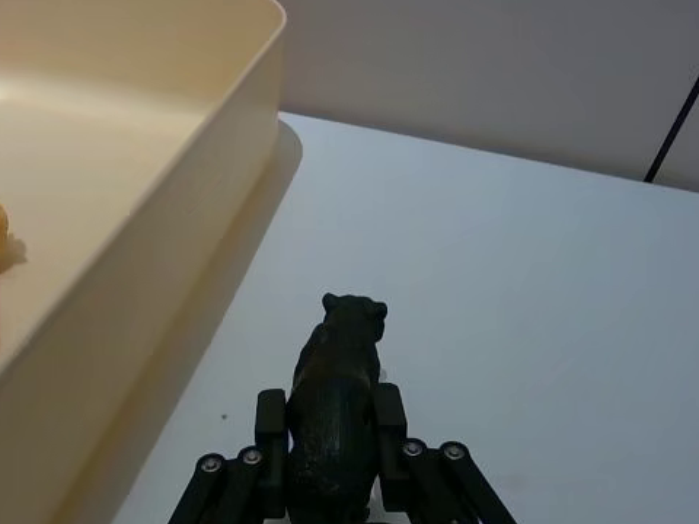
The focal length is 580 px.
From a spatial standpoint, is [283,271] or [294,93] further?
[294,93]

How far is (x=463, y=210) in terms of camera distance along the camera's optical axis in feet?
0.996

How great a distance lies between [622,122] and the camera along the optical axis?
1.081 feet

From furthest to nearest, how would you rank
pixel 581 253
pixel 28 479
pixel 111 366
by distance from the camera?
1. pixel 581 253
2. pixel 111 366
3. pixel 28 479

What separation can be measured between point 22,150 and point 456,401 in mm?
269

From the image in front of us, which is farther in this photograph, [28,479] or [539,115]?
[539,115]

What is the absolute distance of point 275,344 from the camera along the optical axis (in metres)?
0.227

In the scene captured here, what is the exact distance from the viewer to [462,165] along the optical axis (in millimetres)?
334

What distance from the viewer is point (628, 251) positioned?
0.291m

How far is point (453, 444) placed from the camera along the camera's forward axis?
15.0 centimetres

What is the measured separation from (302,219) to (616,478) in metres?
0.175

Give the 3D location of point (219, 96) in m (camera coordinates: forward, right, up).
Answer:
(0.334, -0.076, 0.096)

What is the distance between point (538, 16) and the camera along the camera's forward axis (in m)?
0.302

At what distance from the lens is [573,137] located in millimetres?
342

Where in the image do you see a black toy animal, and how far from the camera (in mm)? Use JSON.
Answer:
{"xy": [342, 366], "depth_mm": 166}

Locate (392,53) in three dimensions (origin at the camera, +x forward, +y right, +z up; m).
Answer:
(0.334, 0.024, 0.119)

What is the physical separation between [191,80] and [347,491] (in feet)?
0.879

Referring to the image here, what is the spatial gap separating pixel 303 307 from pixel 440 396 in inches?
2.68
